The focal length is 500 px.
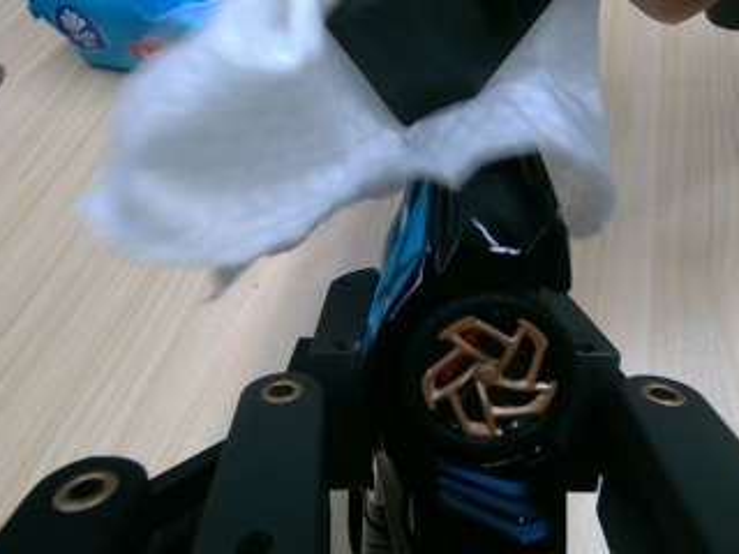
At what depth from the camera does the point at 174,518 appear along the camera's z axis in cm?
6.4

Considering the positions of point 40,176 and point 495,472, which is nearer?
point 495,472

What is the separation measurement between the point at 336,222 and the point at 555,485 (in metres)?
0.174

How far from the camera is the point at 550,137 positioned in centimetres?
7.8

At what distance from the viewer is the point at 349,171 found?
0.085 meters

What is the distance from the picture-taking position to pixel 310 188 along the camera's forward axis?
9.5 centimetres

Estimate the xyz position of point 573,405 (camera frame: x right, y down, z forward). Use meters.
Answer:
(0.030, 0.019, 0.071)

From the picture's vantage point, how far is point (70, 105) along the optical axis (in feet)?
1.009

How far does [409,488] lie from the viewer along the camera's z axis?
0.076 metres

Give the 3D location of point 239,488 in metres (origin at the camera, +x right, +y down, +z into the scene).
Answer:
(-0.014, 0.022, 0.054)

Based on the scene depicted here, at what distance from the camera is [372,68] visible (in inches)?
2.99

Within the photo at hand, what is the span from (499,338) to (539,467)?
20 millimetres

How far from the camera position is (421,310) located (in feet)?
0.247

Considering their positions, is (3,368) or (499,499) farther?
(3,368)

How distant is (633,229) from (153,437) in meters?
0.209

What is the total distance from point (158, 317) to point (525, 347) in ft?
0.611

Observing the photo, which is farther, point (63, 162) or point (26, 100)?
point (26, 100)

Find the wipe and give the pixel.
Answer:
[255, 128]
